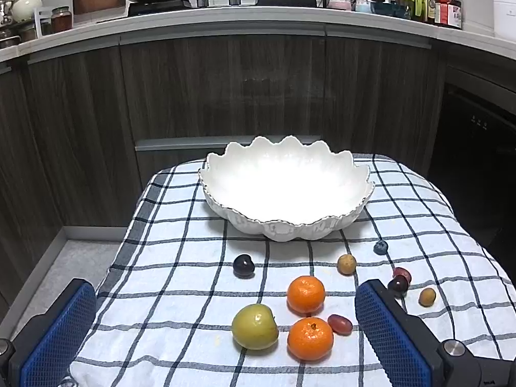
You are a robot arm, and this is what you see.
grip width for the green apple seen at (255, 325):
4.4 centimetres
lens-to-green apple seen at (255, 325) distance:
28.2 centimetres
